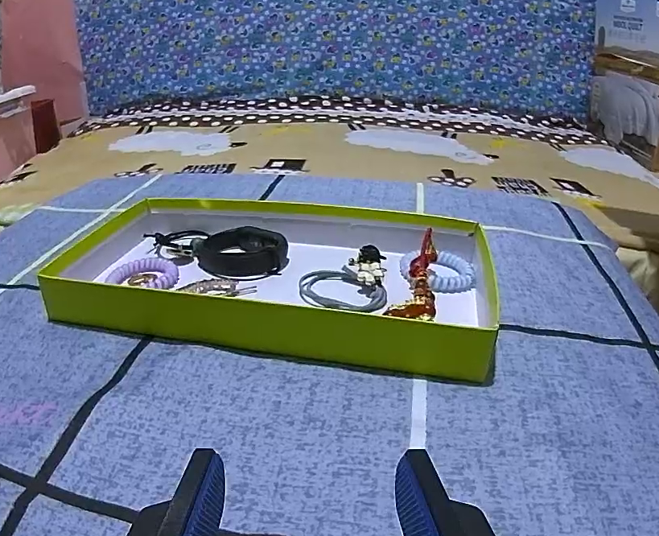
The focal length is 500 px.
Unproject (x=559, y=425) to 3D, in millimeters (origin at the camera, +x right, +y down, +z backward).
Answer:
(114, 73, -215)

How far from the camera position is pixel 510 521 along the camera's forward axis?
0.544ft

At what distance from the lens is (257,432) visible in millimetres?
213

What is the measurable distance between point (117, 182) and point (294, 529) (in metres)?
0.527

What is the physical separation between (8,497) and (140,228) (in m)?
0.276

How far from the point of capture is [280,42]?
1.431 metres

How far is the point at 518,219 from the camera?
1.518ft

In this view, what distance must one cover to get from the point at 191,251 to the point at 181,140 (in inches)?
32.06

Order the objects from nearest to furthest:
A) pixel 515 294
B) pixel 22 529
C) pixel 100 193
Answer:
pixel 22 529, pixel 515 294, pixel 100 193

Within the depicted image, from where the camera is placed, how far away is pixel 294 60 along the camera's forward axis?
145.7cm

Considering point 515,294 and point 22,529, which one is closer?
point 22,529

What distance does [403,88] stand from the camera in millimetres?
1479

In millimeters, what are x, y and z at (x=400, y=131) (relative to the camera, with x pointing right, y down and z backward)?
(177, -345, -1207)

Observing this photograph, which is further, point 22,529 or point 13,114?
point 13,114

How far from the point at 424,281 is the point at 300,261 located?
10.1 centimetres

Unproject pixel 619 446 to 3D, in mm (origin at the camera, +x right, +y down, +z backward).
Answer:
(143, 81, -200)

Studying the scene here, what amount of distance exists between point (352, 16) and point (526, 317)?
135.3 centimetres

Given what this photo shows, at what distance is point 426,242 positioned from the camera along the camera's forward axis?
334 millimetres

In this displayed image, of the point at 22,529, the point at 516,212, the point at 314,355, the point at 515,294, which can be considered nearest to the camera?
the point at 22,529

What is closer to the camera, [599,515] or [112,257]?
[599,515]

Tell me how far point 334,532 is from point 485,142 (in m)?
1.154

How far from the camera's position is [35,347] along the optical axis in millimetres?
263

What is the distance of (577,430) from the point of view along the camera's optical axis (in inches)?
8.35
